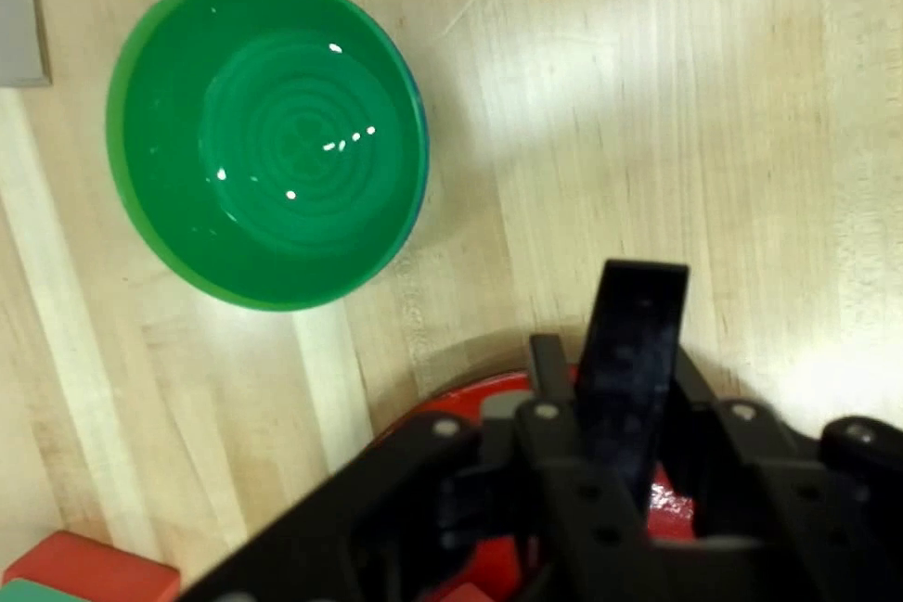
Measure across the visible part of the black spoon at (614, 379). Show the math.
Physical size ≈ 2.0 cm
Edges: (578, 373), (668, 390)
Size in the image = √((668 − 578)² + (390 − 373)²) = 92 px
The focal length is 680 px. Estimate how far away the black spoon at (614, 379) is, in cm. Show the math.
Depth = focal length × physical size ÷ size in the image = 680 × 2.0 ÷ 92 = 14.8 cm
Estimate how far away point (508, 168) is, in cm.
28.8
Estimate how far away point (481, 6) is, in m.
0.27
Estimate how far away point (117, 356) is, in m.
0.34
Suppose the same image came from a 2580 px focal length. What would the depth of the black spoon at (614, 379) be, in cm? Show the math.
Depth = focal length × physical size ÷ size in the image = 2580 × 2.0 ÷ 92 = 56.1 cm
